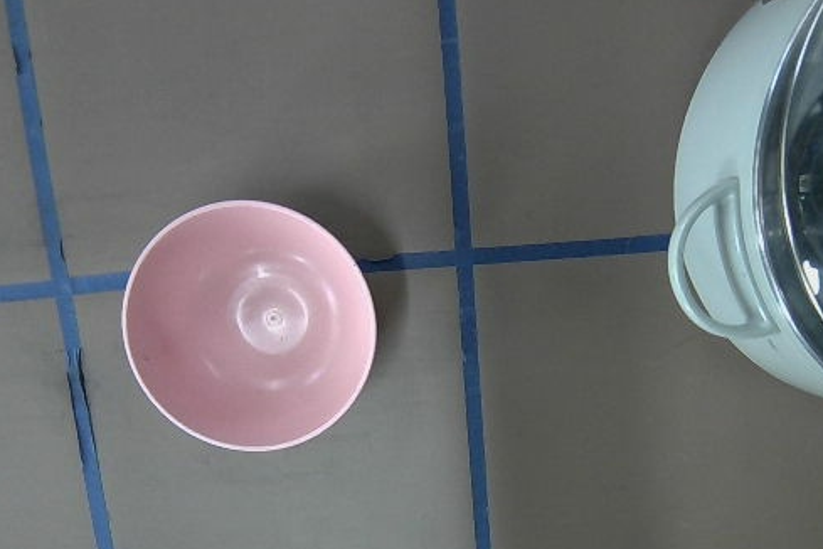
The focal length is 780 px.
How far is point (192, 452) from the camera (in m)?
0.485
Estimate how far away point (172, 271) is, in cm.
42.8
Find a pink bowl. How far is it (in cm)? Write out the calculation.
Position in the image: (249, 310)
Edge pixels: (123, 325), (374, 325)
Size in the image = 374 − 123 = 251 px
True size ≈ 13.4 cm
Depth = focal length × true size / size in the image = 780 × 13.4 / 251 = 41.6 cm
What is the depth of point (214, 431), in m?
0.428
